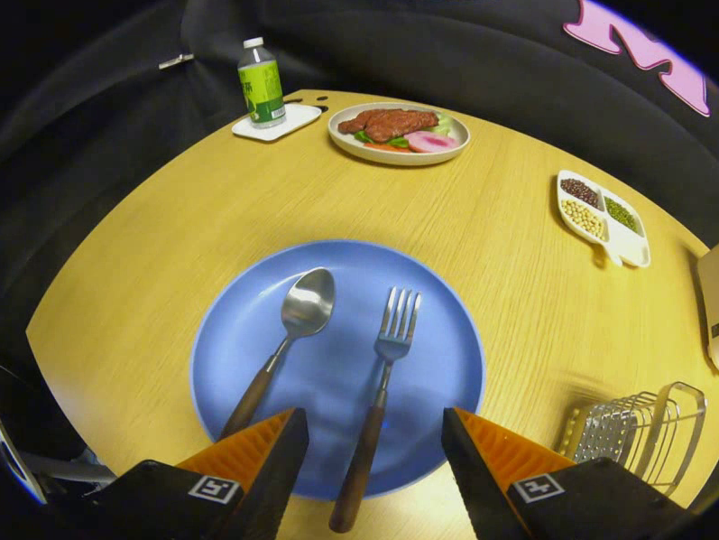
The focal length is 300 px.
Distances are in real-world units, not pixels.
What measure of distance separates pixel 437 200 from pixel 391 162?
0.09m

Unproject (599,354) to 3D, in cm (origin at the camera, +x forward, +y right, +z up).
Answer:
(18.8, 21.3, -7.9)

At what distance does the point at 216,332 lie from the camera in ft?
0.65

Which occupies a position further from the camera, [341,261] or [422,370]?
[341,261]

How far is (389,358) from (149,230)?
0.33 m

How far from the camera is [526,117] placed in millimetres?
452

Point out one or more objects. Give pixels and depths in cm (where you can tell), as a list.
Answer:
- round blue plate (336,363): 19.2 cm
- dark wooden handle (360,467)
- wire cutlery holder (639,435)

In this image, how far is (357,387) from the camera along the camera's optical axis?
7.11 inches

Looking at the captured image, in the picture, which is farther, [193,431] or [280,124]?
[280,124]

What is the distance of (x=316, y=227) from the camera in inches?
11.25

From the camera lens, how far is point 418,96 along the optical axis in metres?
0.53

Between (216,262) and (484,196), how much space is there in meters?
0.30

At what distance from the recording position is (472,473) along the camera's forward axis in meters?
0.08

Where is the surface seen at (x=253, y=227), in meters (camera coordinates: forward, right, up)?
(0.289, -0.109, 0.052)

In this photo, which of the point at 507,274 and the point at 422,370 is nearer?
the point at 422,370

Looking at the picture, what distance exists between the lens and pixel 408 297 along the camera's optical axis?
222mm

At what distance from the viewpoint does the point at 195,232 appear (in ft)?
0.95

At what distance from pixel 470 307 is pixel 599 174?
45.2cm
